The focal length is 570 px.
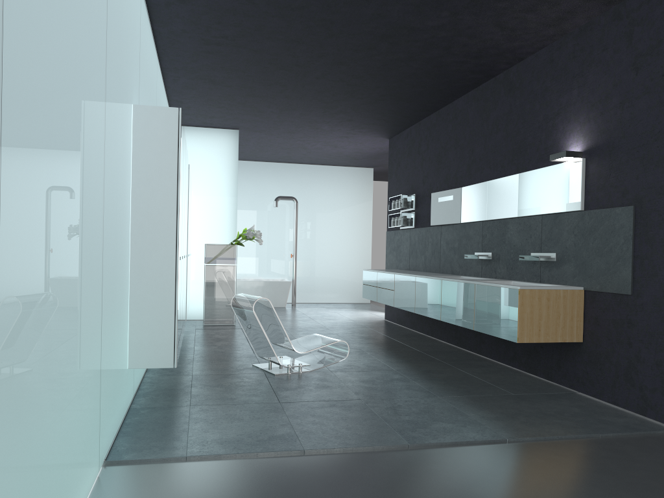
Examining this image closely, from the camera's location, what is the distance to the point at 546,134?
6.52m

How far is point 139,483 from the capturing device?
3.40 meters

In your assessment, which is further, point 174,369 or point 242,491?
point 174,369

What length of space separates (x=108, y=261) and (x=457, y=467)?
8.66ft

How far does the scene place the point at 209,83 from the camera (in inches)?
327

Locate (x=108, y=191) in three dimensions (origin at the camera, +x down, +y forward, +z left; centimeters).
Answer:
(-45, 366, 142)

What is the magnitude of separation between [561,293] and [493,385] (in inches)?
47.7

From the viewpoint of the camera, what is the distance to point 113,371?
158 inches

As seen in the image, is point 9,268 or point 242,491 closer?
point 9,268

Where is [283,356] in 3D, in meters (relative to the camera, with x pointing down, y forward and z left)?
(1.17, 7.04, 0.60)

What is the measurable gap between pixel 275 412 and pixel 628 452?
273 cm

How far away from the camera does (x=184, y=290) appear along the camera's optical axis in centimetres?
681

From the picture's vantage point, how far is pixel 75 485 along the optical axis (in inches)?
112

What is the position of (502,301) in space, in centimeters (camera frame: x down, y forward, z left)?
(41, 596, -176)

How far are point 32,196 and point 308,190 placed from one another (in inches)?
539

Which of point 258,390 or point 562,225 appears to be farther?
point 562,225

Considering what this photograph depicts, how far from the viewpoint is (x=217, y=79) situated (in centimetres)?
811

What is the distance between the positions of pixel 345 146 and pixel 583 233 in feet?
25.7

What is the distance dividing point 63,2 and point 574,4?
15.7ft

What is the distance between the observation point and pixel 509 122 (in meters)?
7.31

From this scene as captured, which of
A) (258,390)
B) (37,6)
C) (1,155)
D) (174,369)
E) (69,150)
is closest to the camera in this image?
(1,155)

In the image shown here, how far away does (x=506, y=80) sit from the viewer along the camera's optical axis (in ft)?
24.3

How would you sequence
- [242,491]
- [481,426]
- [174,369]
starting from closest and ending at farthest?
[242,491], [481,426], [174,369]
